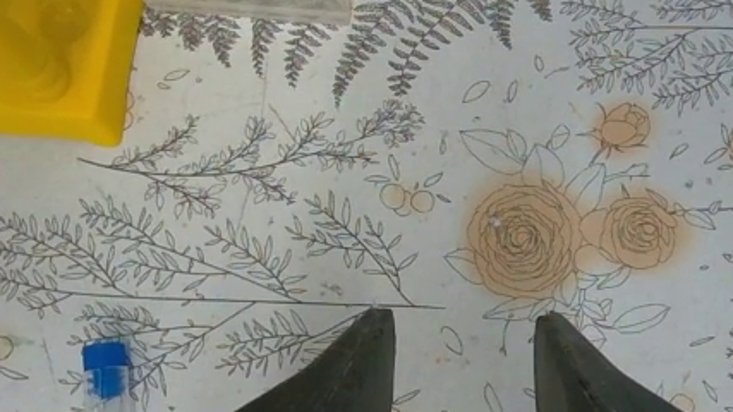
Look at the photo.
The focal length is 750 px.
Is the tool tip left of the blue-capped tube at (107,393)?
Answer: No.
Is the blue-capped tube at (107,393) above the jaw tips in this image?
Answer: No.
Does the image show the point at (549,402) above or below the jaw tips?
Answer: Below.
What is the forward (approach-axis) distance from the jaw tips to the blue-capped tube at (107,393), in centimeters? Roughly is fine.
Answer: 3 cm.
